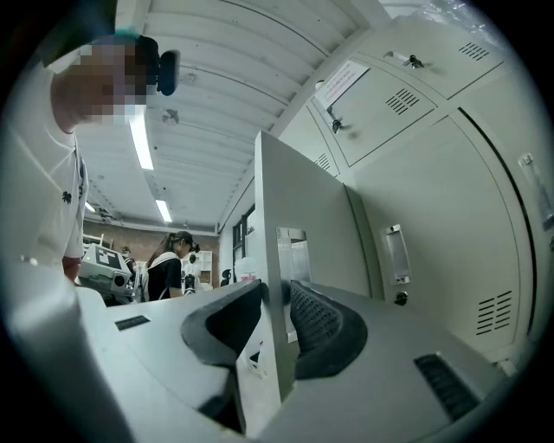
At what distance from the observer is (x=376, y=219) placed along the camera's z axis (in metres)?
0.231

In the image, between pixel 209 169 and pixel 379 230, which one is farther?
pixel 209 169

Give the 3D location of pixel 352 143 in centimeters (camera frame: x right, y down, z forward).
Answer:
(20.3, -20.6, 29.3)

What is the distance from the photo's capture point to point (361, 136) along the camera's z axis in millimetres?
270

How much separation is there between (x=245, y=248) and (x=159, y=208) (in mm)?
2222

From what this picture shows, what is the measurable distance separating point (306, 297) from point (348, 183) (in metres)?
0.305

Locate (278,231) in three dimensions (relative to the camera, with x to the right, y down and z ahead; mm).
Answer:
(1, 11, 119)

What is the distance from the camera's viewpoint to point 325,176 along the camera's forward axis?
0.218 meters

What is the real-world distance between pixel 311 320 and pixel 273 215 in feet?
0.294

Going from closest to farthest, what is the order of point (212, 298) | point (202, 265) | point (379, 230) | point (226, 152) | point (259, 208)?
point (212, 298) < point (259, 208) < point (379, 230) < point (226, 152) < point (202, 265)

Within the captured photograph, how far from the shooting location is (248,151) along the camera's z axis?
1902mm

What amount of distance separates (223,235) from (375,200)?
13.769ft

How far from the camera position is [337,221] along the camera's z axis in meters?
0.192

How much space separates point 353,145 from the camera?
29.1 centimetres

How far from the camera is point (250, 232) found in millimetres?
3011

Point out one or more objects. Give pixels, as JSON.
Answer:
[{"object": "paper notice", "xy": [340, 80]}]

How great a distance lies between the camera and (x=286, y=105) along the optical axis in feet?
4.253
